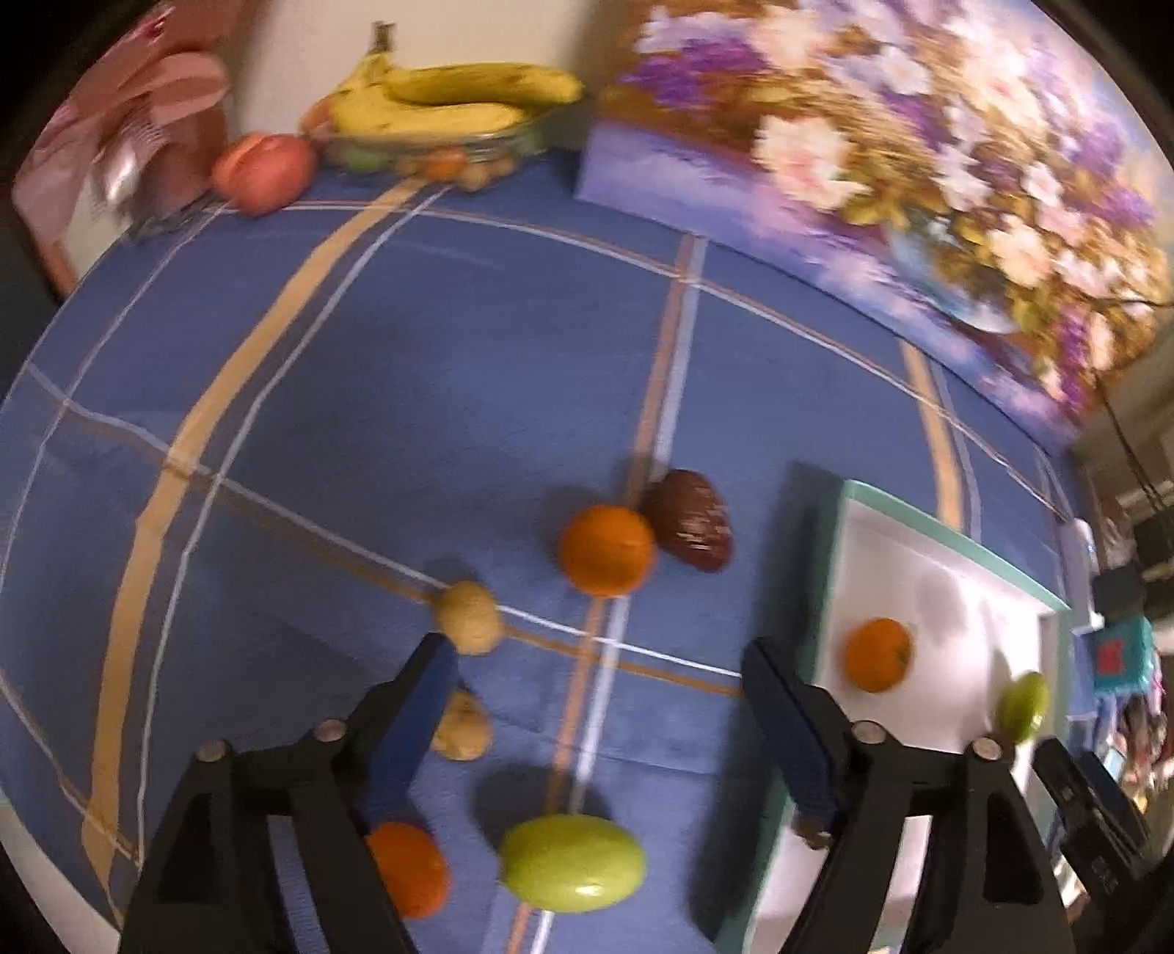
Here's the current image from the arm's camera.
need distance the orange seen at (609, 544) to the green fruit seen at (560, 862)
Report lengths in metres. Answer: roughly 0.113 m
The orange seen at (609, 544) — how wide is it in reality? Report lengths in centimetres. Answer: roughly 3.6 cm
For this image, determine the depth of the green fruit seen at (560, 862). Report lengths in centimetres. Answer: roughly 11.3 cm
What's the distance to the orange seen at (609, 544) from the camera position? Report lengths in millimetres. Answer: roughly 161 mm
